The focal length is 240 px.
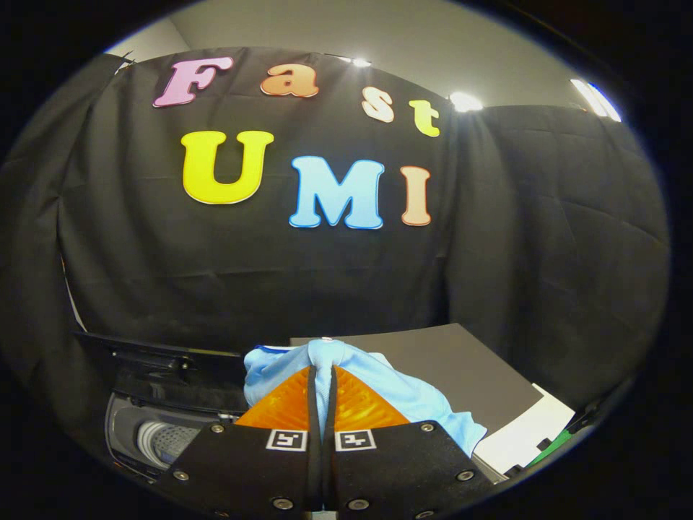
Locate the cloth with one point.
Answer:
(367,378)

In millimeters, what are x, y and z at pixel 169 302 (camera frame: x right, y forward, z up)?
(-606, 634, -164)

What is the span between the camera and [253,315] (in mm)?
792

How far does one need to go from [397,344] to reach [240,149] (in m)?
0.783

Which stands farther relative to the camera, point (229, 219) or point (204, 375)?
point (229, 219)

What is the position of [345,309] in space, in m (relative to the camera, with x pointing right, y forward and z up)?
(-0.003, 0.950, -0.232)

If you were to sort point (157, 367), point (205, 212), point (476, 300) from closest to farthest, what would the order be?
point (157, 367) → point (205, 212) → point (476, 300)

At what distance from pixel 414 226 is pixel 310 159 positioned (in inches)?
21.18

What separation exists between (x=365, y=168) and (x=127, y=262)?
3.085 ft

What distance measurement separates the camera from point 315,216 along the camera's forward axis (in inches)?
31.79

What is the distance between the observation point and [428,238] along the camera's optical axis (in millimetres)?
1050

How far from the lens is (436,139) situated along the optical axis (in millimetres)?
963

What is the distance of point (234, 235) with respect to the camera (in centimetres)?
70.8

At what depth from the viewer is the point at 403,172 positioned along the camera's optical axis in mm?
911

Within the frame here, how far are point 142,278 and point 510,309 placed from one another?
141.1 centimetres

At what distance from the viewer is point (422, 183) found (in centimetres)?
95.6

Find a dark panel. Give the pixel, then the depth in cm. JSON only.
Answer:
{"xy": [437, 364], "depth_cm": 34.4}

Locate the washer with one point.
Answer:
[164, 426]

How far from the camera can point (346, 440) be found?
58mm

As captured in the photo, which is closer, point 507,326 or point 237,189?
point 237,189
